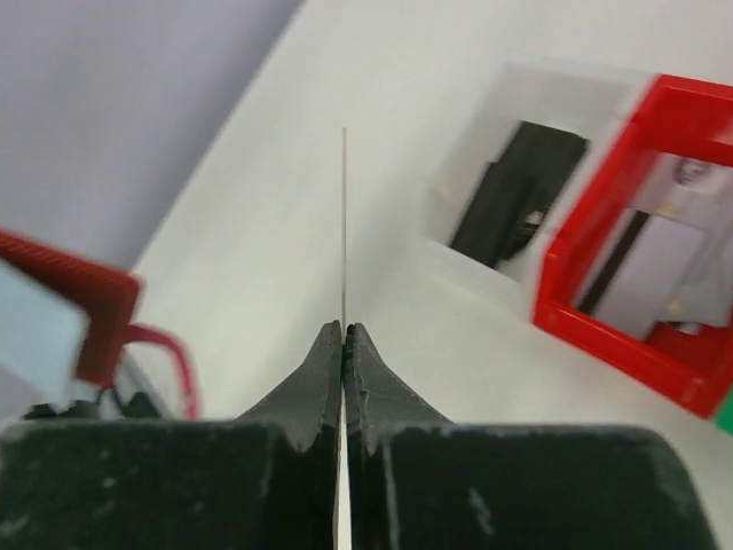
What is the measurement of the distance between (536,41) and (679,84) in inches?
7.72

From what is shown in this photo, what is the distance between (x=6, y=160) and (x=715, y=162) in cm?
72.9

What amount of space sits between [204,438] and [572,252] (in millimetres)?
337

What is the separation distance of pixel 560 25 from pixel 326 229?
30.1 centimetres

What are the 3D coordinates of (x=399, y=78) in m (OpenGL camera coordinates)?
(0.036, 0.221, -0.560)

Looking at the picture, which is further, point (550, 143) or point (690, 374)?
point (550, 143)

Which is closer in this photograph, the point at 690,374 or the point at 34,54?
the point at 690,374

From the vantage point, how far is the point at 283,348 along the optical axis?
51.7 cm

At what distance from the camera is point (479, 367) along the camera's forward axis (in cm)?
40.3

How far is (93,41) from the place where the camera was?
594mm

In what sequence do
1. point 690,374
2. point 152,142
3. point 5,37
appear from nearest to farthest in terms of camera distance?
point 690,374, point 5,37, point 152,142

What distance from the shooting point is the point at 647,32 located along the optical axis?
16.69 inches

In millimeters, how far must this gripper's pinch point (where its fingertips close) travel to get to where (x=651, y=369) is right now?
244

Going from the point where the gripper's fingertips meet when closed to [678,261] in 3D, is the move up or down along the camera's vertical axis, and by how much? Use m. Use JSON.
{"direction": "up", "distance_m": 0.026}

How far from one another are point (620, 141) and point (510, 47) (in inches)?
8.65

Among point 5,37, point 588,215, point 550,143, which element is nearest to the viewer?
point 588,215

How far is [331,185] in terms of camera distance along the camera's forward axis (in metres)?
0.56

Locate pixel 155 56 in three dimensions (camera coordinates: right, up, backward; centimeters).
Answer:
(-28.2, 29.1, -64.8)

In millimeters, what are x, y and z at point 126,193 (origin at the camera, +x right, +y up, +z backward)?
(-350, 119, -707)

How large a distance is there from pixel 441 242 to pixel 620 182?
147 mm

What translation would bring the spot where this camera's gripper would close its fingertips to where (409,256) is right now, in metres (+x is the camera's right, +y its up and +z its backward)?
(0.047, 0.035, -0.324)

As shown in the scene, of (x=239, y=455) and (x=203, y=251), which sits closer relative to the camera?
(x=239, y=455)

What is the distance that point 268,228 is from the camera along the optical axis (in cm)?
59.0

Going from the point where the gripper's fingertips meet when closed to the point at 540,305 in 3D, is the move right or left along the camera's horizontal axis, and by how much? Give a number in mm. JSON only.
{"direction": "right", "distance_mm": 127}

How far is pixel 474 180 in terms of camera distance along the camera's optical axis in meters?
0.44

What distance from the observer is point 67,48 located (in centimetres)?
57.9

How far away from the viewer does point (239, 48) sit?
0.72m
